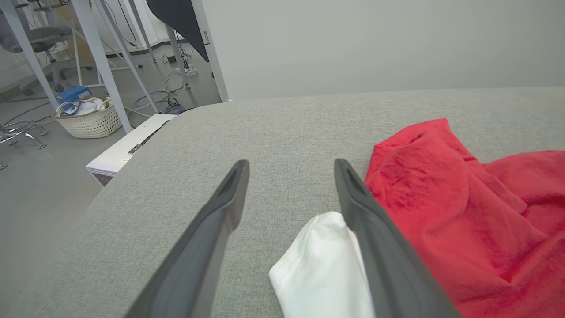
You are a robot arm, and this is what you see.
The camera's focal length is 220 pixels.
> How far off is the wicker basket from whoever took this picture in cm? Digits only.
105.4
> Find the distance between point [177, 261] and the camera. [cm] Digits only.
5.8
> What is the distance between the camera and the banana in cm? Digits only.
banana not found
